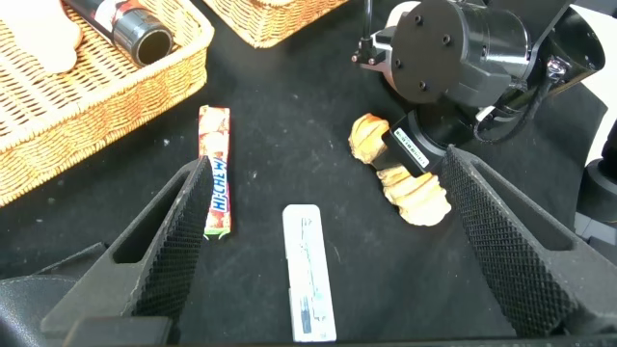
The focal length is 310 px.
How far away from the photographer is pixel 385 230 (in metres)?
0.336

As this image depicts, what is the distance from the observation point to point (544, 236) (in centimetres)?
8.3

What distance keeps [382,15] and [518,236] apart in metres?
0.500

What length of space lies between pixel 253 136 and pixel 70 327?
0.280m

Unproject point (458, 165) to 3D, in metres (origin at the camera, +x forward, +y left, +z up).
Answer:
(0.111, -0.056, 0.002)

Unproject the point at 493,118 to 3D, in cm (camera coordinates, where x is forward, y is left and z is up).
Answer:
(22.6, -13.9, 4.0)

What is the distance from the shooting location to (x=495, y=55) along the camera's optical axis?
181mm

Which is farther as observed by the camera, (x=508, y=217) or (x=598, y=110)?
(x=598, y=110)

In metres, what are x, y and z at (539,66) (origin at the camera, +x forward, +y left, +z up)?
(0.198, -0.152, 0.068)

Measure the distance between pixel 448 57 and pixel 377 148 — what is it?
165 millimetres

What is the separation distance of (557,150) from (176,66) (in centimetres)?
57.0

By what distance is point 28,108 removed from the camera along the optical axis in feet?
0.872

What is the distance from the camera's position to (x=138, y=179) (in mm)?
277

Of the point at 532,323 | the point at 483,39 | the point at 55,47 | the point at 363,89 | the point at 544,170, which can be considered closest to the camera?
the point at 532,323

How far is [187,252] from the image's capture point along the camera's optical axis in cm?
9.5

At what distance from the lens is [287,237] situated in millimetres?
290

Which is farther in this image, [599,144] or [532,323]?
[599,144]

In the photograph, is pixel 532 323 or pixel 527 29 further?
pixel 527 29

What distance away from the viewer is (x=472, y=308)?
0.329 m

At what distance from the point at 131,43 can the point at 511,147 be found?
50.8 cm

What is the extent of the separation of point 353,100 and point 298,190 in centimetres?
15.3

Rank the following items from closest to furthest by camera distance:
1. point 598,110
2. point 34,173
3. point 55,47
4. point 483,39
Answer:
point 483,39
point 34,173
point 55,47
point 598,110

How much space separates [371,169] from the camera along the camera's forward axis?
1.198 ft
